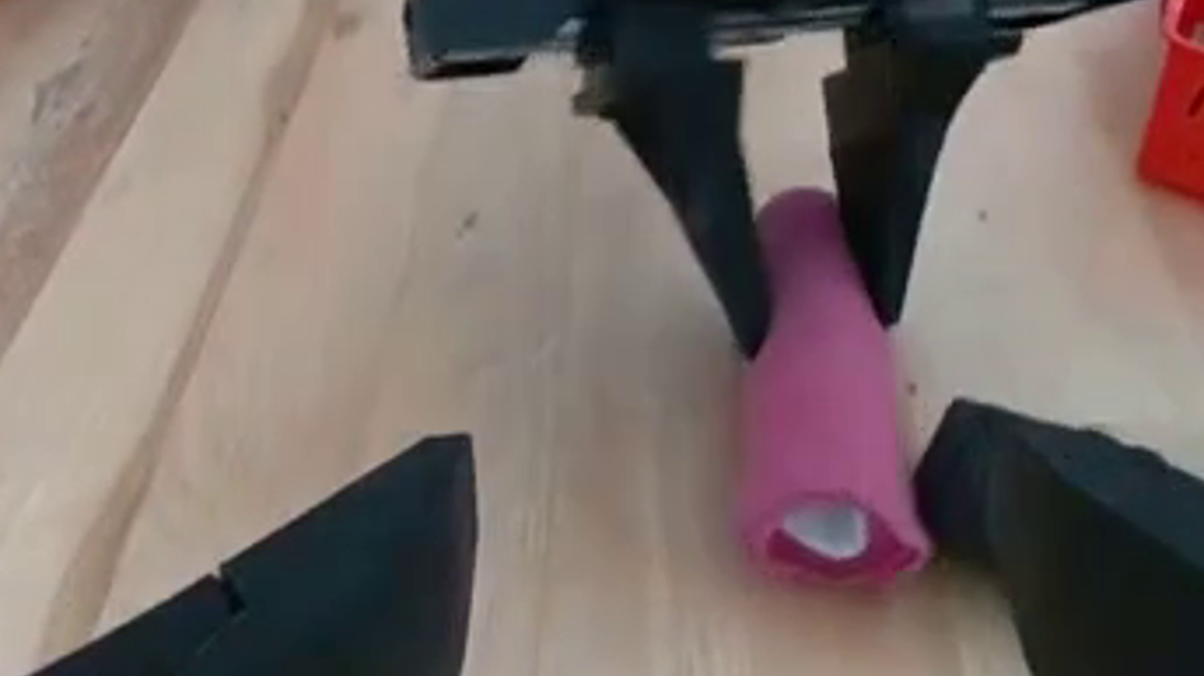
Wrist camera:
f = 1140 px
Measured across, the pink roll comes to 0.038 metres.
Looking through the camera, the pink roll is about 0.253 metres away.
